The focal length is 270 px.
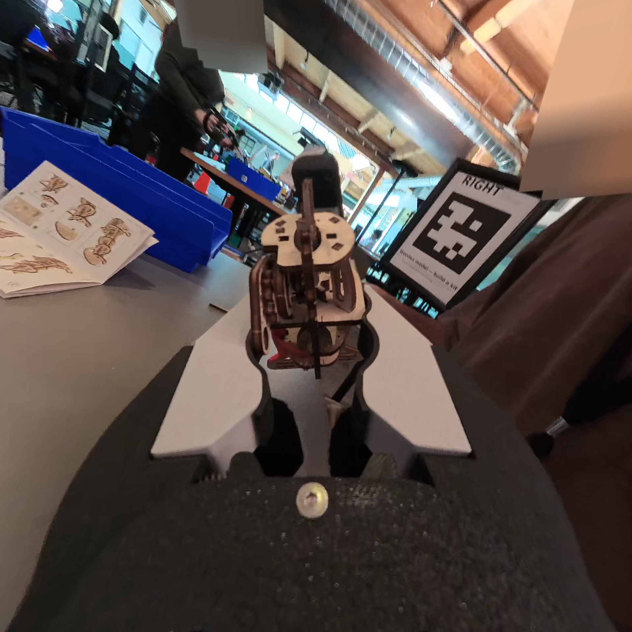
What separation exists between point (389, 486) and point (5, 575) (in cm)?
18.6

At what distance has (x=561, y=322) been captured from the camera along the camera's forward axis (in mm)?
260

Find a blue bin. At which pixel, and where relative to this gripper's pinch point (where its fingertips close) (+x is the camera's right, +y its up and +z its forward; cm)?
(130, 195), offset (-27.5, 16.5, 24.0)

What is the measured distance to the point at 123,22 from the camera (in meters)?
4.740

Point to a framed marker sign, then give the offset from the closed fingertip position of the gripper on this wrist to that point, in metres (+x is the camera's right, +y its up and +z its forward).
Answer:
(458,236), offset (0.327, 0.169, 0.456)

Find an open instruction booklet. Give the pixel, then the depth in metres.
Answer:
(54, 232), 0.323 metres

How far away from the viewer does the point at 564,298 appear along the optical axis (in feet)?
0.867

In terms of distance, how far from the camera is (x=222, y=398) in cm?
7.4

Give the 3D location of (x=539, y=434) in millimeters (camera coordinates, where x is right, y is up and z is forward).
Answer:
(197, -104, 234)

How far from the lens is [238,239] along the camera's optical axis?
2525mm

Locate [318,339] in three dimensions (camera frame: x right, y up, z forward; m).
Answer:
(0.001, -0.010, 0.108)

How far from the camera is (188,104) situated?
1308 millimetres

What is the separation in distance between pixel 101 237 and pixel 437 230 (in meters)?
0.654

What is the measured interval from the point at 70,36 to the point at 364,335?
380.2 cm

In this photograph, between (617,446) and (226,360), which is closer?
(226,360)

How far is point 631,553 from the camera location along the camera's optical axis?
16.3 centimetres

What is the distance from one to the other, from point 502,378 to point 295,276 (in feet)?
0.935

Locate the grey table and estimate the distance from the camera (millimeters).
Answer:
[85,342], 240 millimeters

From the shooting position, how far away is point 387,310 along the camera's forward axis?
0.112 meters

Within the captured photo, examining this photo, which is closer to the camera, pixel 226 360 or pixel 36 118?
pixel 226 360

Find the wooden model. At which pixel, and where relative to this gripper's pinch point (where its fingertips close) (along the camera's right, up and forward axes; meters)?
(304, 283), offset (-0.004, -0.002, -0.050)

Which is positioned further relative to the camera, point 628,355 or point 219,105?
point 219,105
